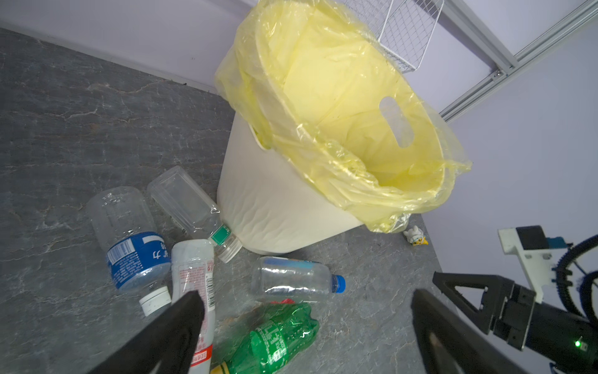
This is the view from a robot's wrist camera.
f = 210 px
### Which side edge, left or right, could the blue-labelled bottle at column 138, row 256 reach with the shorter sideways trip?
left

### If the picture were gradually cropped from its right side, which of the blue-labelled bottle at column 138, row 256 or the green-labelled bottle at column 271, row 346 would survive longer?
the blue-labelled bottle

### Would the lens need a longer focus distance for the blue cap at column 339, row 285 than for the blue-labelled bottle at column 138, row 256?
yes

